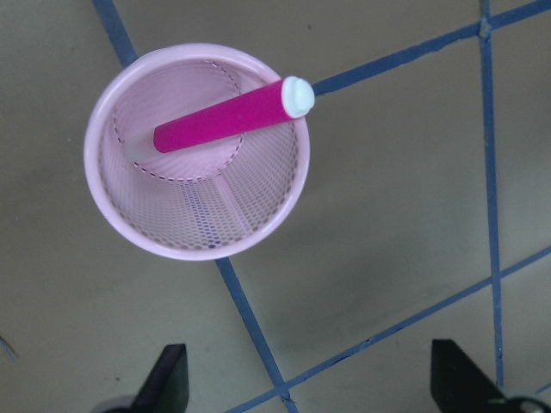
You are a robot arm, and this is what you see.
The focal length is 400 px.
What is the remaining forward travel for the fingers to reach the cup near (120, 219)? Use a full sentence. The cup near (120, 219) lies ahead of the gripper tips, along the gripper axis, by 0.6 centimeters.
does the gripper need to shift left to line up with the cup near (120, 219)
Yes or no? yes
